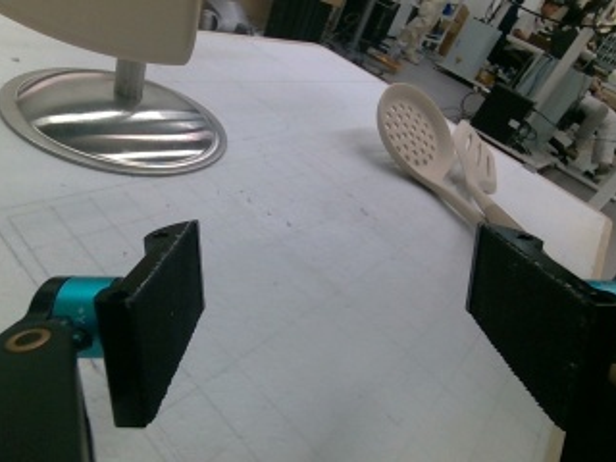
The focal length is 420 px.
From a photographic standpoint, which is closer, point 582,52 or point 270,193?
point 270,193

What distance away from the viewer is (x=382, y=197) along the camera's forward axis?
34.9 cm

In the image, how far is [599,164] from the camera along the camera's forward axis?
3062mm

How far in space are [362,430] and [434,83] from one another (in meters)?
3.836

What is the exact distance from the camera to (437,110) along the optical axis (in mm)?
440

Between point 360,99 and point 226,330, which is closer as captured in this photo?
point 226,330

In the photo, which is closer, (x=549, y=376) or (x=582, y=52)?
(x=549, y=376)

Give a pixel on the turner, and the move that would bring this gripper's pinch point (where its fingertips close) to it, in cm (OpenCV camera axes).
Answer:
(474, 162), offset (16.7, -7.9, 32.6)

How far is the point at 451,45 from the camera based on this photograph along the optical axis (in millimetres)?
3724

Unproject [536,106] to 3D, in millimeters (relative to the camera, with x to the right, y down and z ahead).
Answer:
(1563, -852, 2893)

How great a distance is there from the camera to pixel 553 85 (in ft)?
9.316

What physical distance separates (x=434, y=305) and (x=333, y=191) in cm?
11.6

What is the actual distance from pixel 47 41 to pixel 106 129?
0.506 ft

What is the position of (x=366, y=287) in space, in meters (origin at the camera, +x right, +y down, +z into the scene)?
(0.034, 0.033, 0.247)

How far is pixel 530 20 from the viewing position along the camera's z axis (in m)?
3.438

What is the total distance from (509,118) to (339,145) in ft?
8.966

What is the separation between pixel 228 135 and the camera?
1.092 feet

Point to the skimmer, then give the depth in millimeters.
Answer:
(412, 120), 419 millimeters

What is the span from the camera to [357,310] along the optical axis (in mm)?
229
